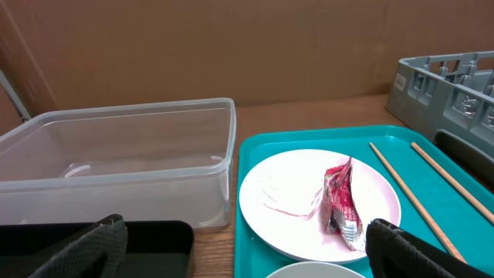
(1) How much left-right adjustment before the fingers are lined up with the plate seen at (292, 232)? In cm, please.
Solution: I'd say 5 cm right.
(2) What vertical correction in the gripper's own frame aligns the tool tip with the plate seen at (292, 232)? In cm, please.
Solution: Shift 14 cm down.
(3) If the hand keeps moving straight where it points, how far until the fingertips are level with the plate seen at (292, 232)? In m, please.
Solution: 0.13 m from the fingertips.
